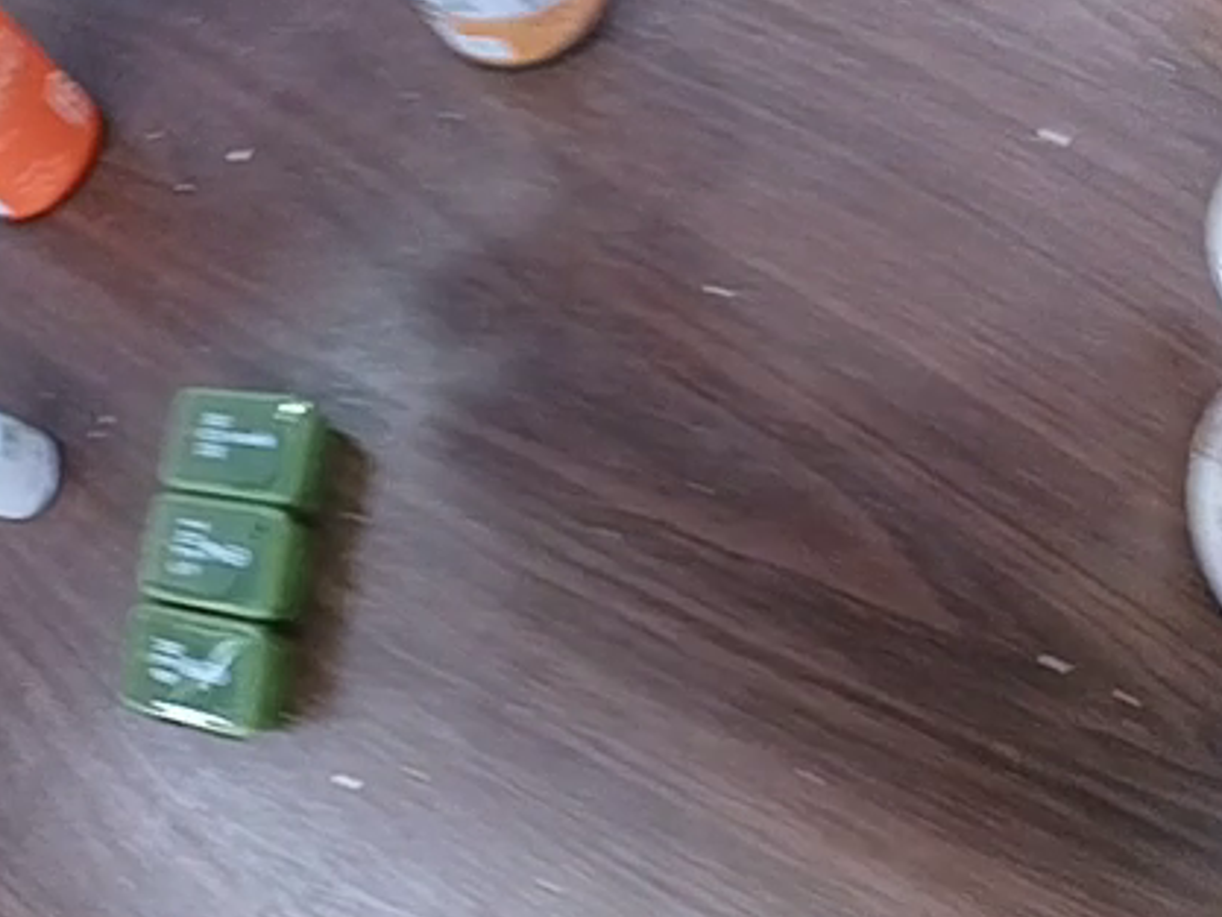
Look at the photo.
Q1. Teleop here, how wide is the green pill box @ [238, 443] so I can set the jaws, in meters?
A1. 0.027

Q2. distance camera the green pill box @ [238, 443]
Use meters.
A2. 0.241

